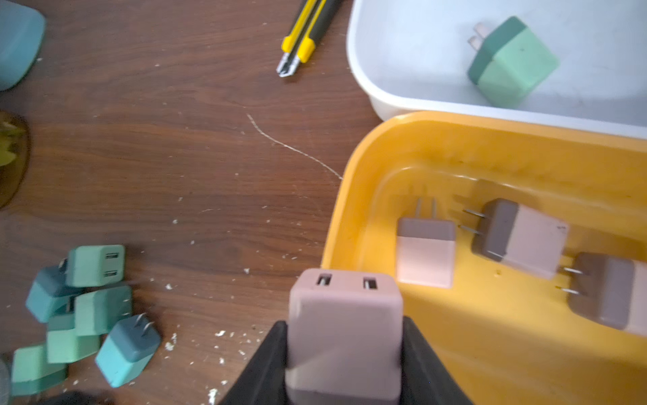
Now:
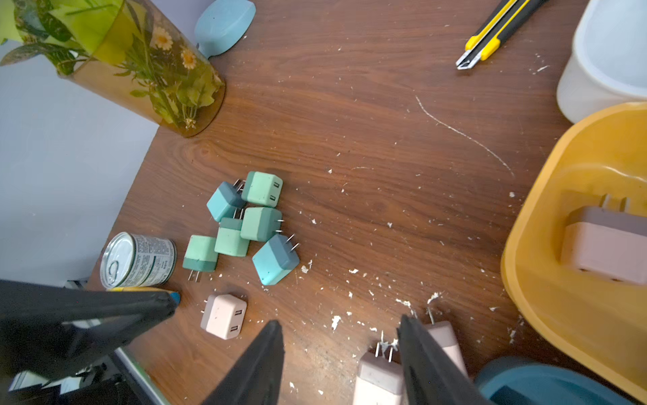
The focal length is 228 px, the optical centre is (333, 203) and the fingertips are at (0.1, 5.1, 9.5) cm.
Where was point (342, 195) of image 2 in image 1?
[193, 248]
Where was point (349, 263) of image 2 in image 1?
[214, 326]
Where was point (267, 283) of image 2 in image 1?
[120, 384]
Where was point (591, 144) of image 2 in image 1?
[391, 153]
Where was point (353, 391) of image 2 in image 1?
out of view
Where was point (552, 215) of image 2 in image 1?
[390, 224]
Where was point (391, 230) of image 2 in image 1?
[249, 276]
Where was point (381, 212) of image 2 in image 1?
[236, 258]
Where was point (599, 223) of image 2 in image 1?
[409, 235]
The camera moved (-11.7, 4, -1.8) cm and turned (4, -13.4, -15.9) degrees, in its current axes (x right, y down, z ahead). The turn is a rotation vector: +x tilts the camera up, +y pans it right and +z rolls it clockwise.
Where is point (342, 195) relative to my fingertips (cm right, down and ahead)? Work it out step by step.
Match in image 1: (193, 248)
Lens distortion: small
With the camera's turn undone = (193, 248) rotated by (-4, 13.4, 15.9) degrees = (249, 229)
Disparity in x = 249 - 342 = -93 px
Pixels from centre = 249 - 333 = -84 px
Depth = (focal length * move right - pixels from centre * move ahead) / disparity = (228 * (-11.7) - (-84) * (-1.8)) / (-93) = (-2667.6 - 151.2) / (-93) = -2818.8 / (-93) = 30.3 cm
Right of the camera = (x - centre x) * depth / focal length = (342 - 333) * 30.3 / 228 = 1.2 cm
Down from the camera = (y - centre y) * depth / focal length = (195 - 203) * 30.3 / 228 = -1.1 cm
Offset = (right, down, depth) - fingertips = (1.2, -1.1, 30.3) - (0.1, 5.1, 9.5) = (1.1, -6.2, 20.8) cm
If I closed now, would that point be between the fingertips? no
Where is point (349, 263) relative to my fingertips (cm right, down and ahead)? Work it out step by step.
Match in image 1: (214, 326)
Lens distortion: small
With the camera's turn undone = (214, 326) rotated by (-4, 13.4, 15.9) degrees = (244, 305)
Disparity in x = 244 - 349 = -105 px
Pixels from centre = 244 - 333 = -89 px
Depth = (focal length * move right - pixels from centre * move ahead) / disparity = (228 * (-11.7) - (-89) * (-1.8)) / (-105) = (-2667.6 - 160.2) / (-105) = -2827.8 / (-105) = 26.9 cm
Right of the camera: about 2.0 cm
Down from the camera: about 6.6 cm
Offset = (right, down, depth) - fingertips = (2.0, 6.6, 26.9) - (0.1, 5.1, 9.5) = (1.9, 1.5, 17.4) cm
If I closed now, would that point be between the fingertips? no
